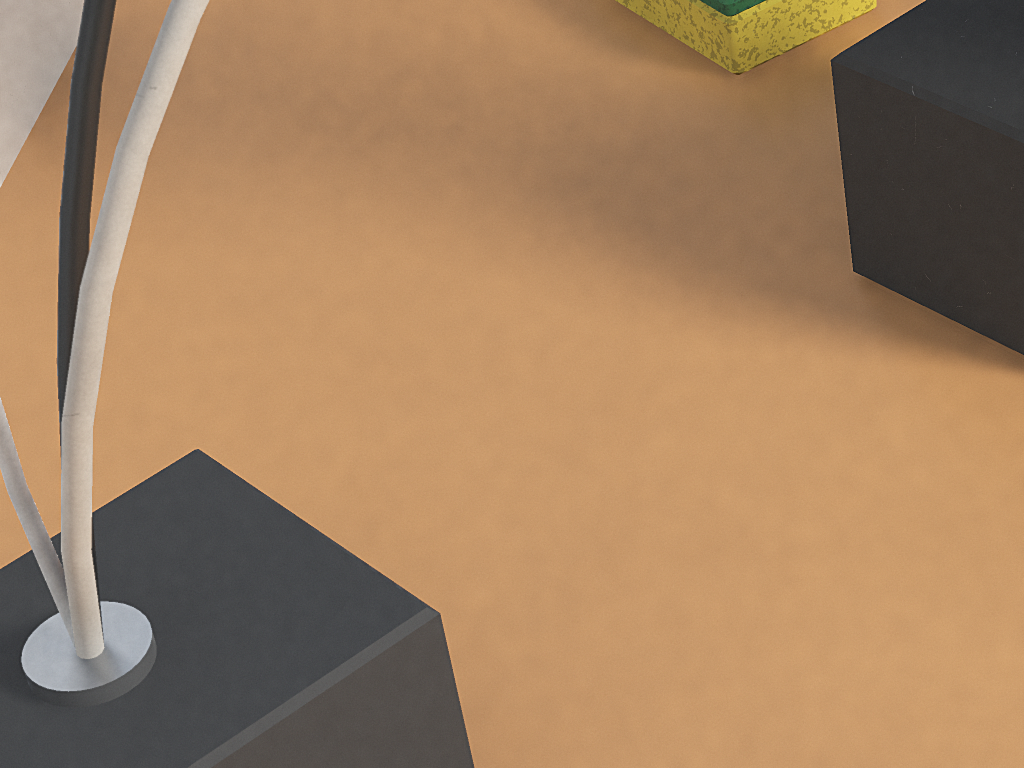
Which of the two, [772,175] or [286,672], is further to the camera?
[772,175]

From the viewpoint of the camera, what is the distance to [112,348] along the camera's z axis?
922 mm

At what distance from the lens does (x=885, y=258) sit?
34.51 inches

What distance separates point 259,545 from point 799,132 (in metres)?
0.301

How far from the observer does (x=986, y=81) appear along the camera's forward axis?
0.825 meters

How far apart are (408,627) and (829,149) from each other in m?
0.309

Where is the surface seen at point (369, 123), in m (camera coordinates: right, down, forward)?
(-0.046, -0.084, 1.002)

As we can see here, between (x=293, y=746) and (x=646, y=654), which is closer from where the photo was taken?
(x=293, y=746)

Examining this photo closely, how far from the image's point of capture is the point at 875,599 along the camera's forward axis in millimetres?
781

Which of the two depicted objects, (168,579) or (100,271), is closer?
(100,271)

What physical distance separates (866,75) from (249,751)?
279 mm

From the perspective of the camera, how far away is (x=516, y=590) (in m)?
0.805

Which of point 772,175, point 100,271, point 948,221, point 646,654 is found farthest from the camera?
point 772,175

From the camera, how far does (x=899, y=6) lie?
1010 millimetres

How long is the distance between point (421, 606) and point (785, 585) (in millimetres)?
129

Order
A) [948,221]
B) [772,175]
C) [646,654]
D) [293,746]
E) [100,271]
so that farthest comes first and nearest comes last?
[772,175], [948,221], [646,654], [293,746], [100,271]

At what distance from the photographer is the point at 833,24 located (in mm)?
1001

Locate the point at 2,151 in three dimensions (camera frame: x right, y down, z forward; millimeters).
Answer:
(-166, -76, 1008)

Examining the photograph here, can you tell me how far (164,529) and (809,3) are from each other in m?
0.349

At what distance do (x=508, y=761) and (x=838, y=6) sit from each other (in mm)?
342

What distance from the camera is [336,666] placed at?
2.250ft

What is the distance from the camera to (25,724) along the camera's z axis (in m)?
0.686

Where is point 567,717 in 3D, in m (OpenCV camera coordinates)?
(0.014, 0.082, 0.763)
